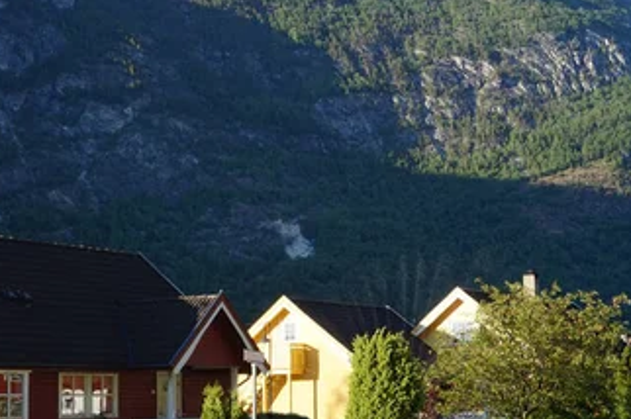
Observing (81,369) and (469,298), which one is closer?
(81,369)

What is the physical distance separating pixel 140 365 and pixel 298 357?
19.5 meters

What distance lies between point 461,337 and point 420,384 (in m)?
24.1

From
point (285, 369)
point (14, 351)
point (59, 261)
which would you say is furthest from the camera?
point (285, 369)

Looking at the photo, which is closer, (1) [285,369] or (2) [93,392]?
(2) [93,392]

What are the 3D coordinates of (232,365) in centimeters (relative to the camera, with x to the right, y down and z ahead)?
(-274, 514, 4554)

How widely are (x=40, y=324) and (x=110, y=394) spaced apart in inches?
132

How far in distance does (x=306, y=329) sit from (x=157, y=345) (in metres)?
19.5

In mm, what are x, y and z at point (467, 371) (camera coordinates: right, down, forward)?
(4177, 4465, 38621)

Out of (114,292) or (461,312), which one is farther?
(461,312)

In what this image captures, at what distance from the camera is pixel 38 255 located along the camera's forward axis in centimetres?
4439

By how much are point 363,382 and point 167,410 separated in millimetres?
12366

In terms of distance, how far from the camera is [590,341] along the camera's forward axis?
39.0 meters

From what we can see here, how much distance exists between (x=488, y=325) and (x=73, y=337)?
483 inches

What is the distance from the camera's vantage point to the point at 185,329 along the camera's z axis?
4300 cm

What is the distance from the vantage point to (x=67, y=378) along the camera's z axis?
40591 mm

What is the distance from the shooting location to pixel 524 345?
38643 millimetres

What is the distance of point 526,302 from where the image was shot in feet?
129

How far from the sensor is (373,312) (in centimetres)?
6662

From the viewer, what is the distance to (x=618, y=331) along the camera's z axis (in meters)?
40.9

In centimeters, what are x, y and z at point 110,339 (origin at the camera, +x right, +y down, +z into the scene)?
(-635, 405, 4264)

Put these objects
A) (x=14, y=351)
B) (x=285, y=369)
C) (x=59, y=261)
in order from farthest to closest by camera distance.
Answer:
(x=285, y=369)
(x=59, y=261)
(x=14, y=351)

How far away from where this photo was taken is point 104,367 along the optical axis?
41107 mm
